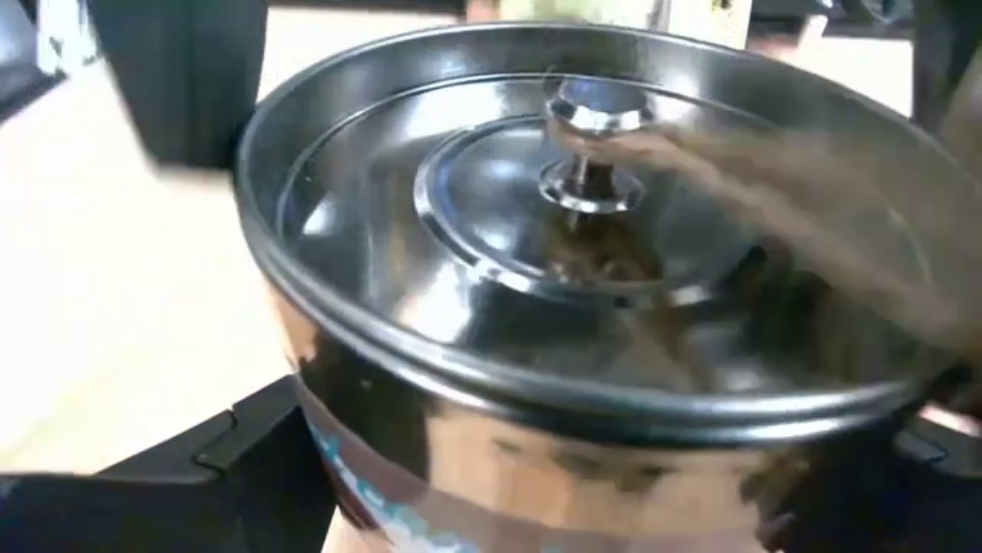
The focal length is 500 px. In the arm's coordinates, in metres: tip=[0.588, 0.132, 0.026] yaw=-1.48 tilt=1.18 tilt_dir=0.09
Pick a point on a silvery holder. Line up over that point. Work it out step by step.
Silvery holder: at (583, 292)
Going straight down, the gripper lands at: (549, 362)
Gap right in the picture ≈ 0.003 m
Gap up in the picture ≈ -0.006 m (as if seen from straight overhead; perspective puts the point's pixel above the landing spot)
Picture right, in the arm's axes = (cos(yaw), sin(yaw)) = (cos(-1.48), sin(-1.48)) = (0.091, -0.996)
Picture up, in the arm's axes = (-sin(yaw), cos(yaw)) = (0.996, 0.091)
Move = gap right × picture right + gap up × picture up = 0.003 × (0.091, -0.996) + (-0.006) × (0.996, 0.091) = (-0.006, -0.004) m
Goal = tip + move = (0.588, 0.132) + (-0.006, -0.004) = (0.582, 0.128) m
Distance to move = √((-0.006)² + (-0.004)²) = 0.007 m
Already lined up (within 0.02 m)? 0.007 < 0.02, so yes
